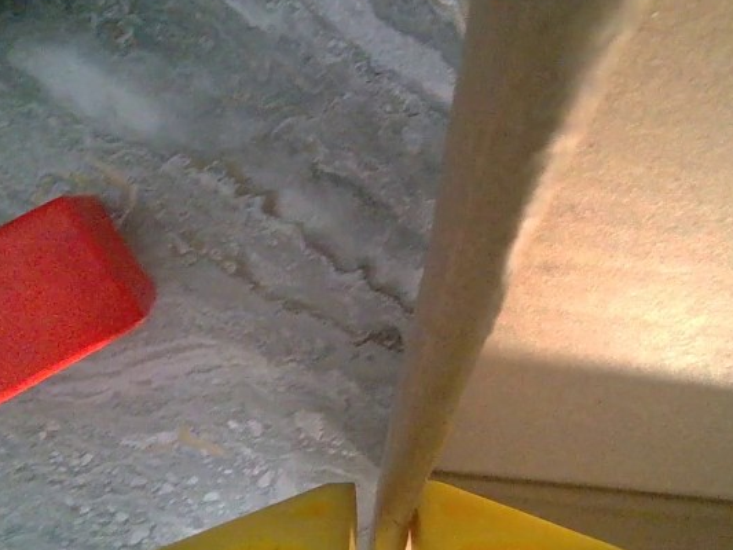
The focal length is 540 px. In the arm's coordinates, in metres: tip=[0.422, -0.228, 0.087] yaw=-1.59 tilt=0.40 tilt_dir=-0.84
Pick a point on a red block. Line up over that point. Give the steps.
Red block: at (33, 294)
Where the gripper would land: (380, 511)
Error right in the picture ≈ -0.060 m
Error up in the picture ≈ 0.036 m
Picture right, in the arm's axes = (cos(yaw), sin(yaw)) = (cos(-1.59), sin(-1.59)) = (-0.019, -1.000)
Picture up, in the arm's axes = (-sin(yaw), cos(yaw)) = (1.000, -0.019)
Move = error right · picture right + error up · picture up = -0.060 · (-0.019, -1.000) + 0.036 · (1.000, -0.019) = (0.037, 0.059) m
Goal = tip + move = (0.422, -0.228) + (0.037, 0.059) = (0.459, -0.169) m
Length of the move = √(0.037² + 0.059²) = 0.070 m
Already lined up (within 0.02 m)? 0.070 ≥ 0.02, so no
